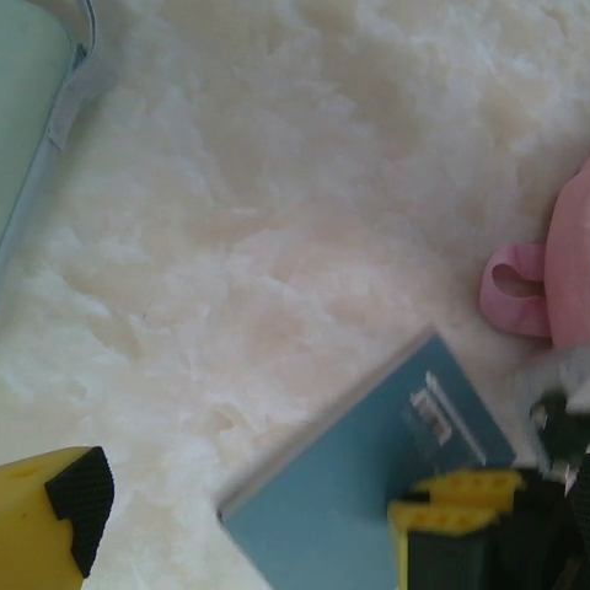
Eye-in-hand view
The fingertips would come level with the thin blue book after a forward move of 4 in.
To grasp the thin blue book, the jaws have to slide left.
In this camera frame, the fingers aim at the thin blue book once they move down.
